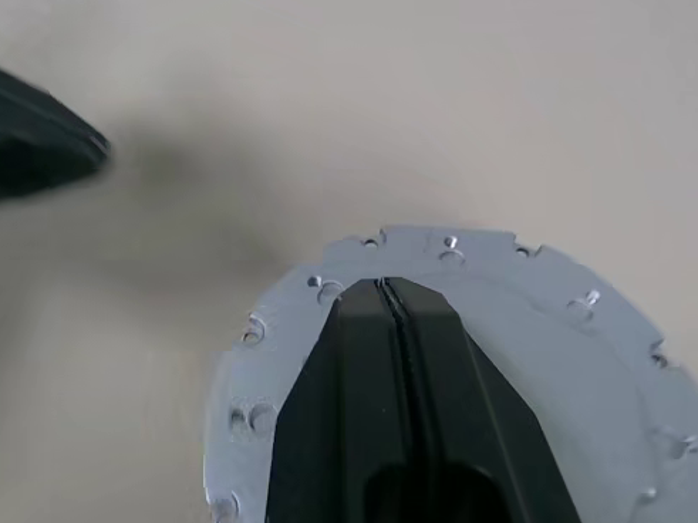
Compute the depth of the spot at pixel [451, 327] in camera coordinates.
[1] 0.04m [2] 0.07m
2
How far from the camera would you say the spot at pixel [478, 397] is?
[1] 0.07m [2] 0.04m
1
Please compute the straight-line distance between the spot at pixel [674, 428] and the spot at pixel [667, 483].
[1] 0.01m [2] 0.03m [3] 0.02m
1
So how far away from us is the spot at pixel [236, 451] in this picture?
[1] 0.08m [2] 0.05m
1
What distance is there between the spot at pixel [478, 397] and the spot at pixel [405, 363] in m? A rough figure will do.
0.01m
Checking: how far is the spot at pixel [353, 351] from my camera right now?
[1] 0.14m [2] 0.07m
2
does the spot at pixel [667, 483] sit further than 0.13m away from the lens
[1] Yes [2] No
2
